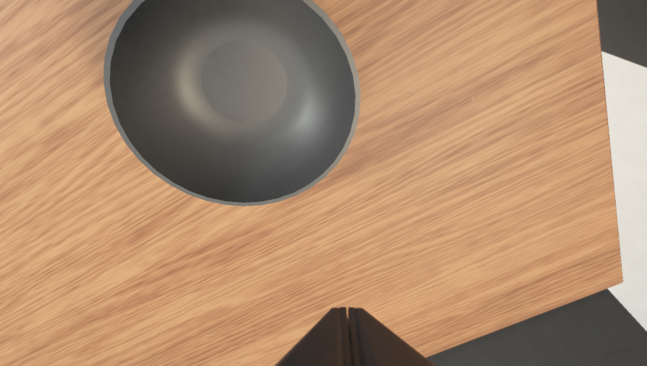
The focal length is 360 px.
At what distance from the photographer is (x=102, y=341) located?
38.0 centimetres

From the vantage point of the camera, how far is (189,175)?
0.235 metres

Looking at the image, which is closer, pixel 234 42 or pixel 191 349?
pixel 234 42

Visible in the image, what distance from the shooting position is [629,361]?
1.431 ft

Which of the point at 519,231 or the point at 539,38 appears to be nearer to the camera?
the point at 539,38

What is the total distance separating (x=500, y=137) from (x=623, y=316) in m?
0.379

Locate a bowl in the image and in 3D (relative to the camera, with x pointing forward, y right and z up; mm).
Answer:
(233, 95), at (239, -60, 58)

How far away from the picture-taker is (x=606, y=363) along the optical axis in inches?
17.54

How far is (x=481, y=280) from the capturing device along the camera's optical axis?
0.384 meters

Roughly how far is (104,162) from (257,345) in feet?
0.869

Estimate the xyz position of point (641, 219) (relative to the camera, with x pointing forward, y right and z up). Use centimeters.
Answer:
(148.9, 131.7, -15.0)

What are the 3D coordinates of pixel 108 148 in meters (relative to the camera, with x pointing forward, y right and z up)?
(0.256, -0.153, 0.025)

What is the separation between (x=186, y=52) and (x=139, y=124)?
0.170 ft

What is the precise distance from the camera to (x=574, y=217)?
1.122 feet

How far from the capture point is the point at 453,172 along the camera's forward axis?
298 millimetres

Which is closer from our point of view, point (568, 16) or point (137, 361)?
point (568, 16)

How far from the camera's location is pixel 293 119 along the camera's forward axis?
0.250 meters

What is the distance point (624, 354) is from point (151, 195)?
1.864ft
